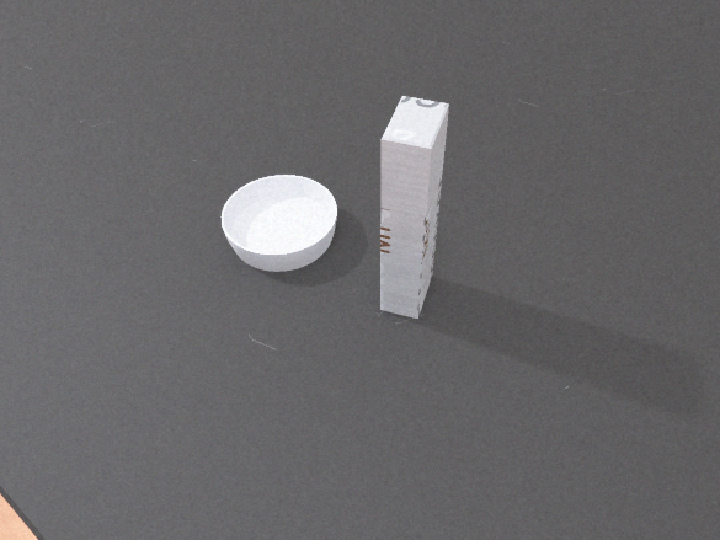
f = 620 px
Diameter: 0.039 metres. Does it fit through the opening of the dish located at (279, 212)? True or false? true
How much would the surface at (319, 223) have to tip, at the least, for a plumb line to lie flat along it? 90°
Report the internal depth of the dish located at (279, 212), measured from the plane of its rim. 0.012 metres
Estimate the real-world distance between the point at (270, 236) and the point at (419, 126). 0.131 metres
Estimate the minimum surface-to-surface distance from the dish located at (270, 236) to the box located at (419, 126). 0.036 metres
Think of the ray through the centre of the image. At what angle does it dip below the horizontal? 49°
